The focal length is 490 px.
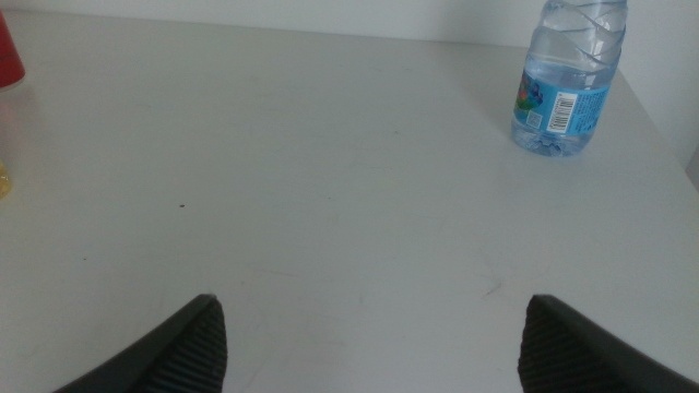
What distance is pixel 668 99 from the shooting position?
596 mm

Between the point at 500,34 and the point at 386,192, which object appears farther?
the point at 500,34

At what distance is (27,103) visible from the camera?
0.451 metres

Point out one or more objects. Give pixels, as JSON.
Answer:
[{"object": "water bottle", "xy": [568, 75]}]

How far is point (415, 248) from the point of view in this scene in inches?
12.56

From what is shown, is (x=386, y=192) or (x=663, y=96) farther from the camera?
(x=663, y=96)

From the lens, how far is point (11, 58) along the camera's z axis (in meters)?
0.458

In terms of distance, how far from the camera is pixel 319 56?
1.823 ft

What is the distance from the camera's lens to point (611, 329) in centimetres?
27.4

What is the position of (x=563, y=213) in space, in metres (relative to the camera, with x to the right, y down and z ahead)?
(0.151, 0.012, 0.351)

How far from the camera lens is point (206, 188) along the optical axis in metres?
0.362

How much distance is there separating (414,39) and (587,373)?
0.557m

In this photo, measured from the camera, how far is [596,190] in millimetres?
375

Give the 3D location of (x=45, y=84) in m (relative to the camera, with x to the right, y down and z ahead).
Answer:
(-0.295, -0.108, 0.481)

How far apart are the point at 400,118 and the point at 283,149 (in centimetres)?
11.5

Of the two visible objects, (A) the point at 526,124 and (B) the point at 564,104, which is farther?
(A) the point at 526,124

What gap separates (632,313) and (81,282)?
0.318m

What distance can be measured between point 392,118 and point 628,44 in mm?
315
